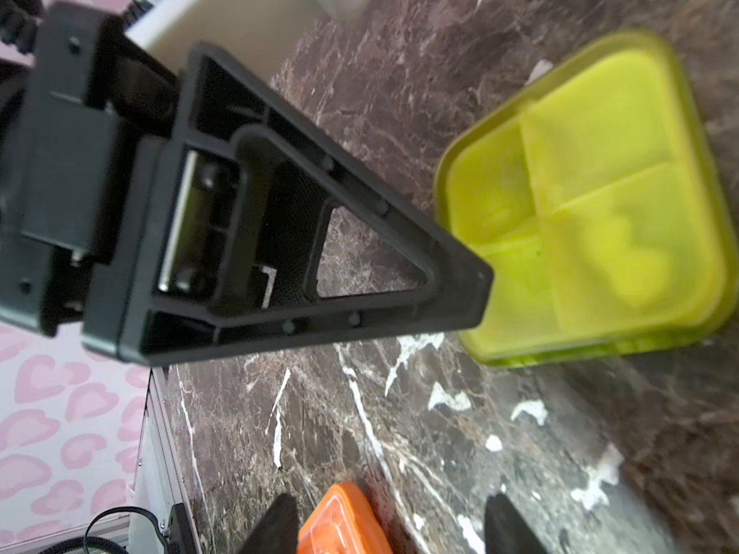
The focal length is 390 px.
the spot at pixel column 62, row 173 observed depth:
3.2 in
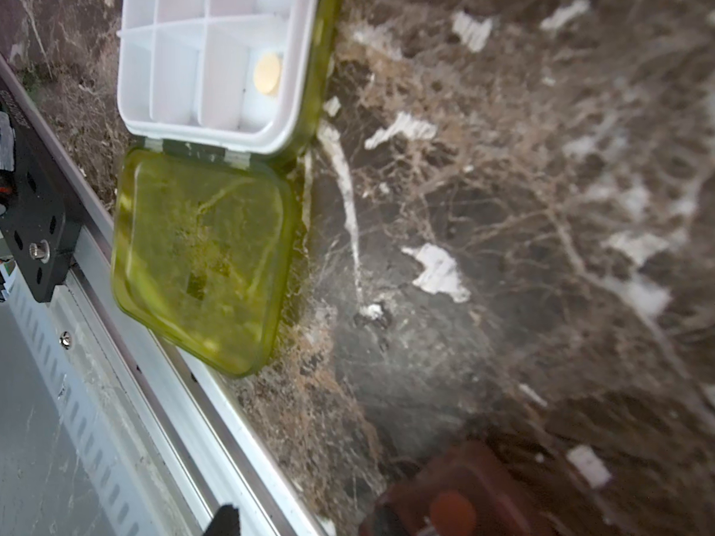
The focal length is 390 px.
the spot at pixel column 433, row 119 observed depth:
4.4 in
